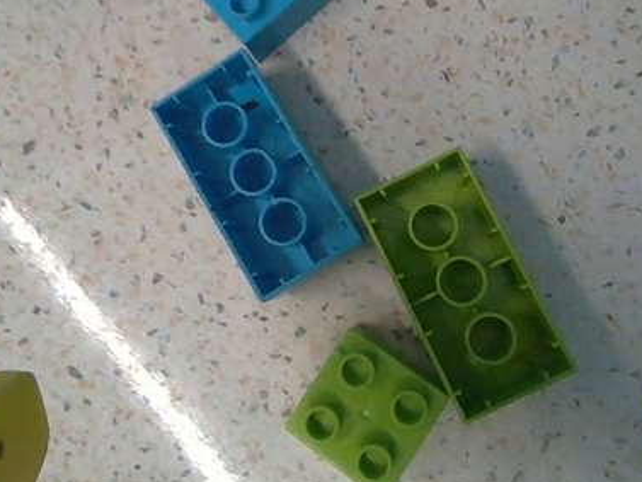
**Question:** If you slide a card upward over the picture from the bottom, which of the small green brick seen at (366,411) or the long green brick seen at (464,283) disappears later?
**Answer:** The long green brick.

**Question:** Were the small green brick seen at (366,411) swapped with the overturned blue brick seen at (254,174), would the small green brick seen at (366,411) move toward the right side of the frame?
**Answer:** No.

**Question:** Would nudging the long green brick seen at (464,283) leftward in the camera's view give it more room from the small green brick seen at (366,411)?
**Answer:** No.

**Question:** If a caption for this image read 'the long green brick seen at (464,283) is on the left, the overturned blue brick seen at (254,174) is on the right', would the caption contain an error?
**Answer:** Yes.

